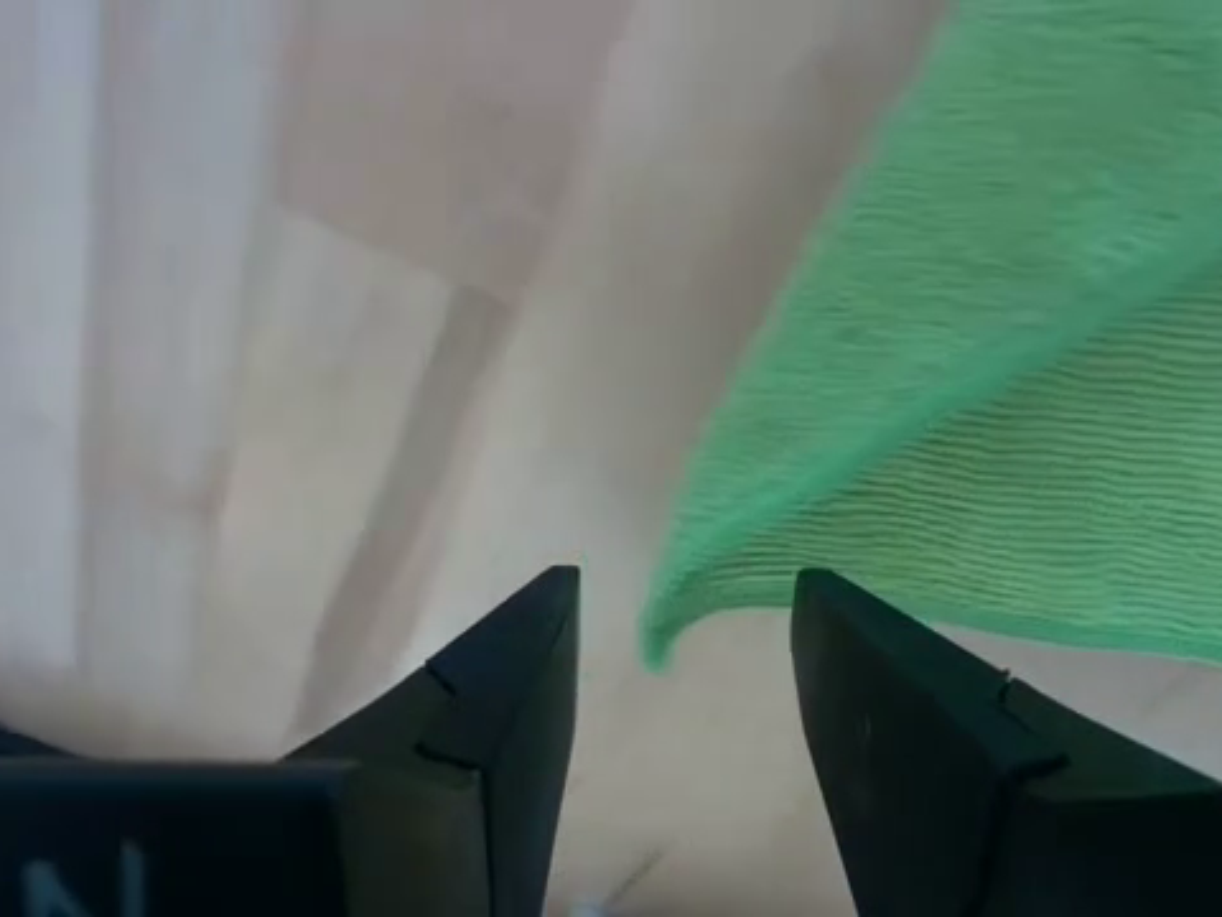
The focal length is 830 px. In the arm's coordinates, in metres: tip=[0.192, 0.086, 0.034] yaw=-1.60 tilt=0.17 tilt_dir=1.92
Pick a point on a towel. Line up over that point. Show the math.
Towel: at (1070, 419)
Spot straight below the gripper: (706, 505)
Error right in the image ≈ 0.058 m
Error up in the image ≈ 0.016 m
Image right, in the arm's axes = (cos(yaw), sin(yaw)) = (cos(-1.60), sin(-1.60)) = (-0.029, -1.000)
Image up, in the arm's axes = (-sin(yaw), cos(yaw)) = (1.000, -0.029)
Move = error right · image right + error up · image up = 0.058 · (-0.029, -1.000) + 0.016 · (1.000, -0.029) = (0.014, -0.058) m
Target = tip + move = (0.192, 0.086) + (0.014, -0.058) = (0.206, 0.028) m
Length of the move = √(0.014² + (-0.058)²) = 0.060 m
Lined up before the move (within 0.02 m)? 0.060 ≥ 0.02, so no
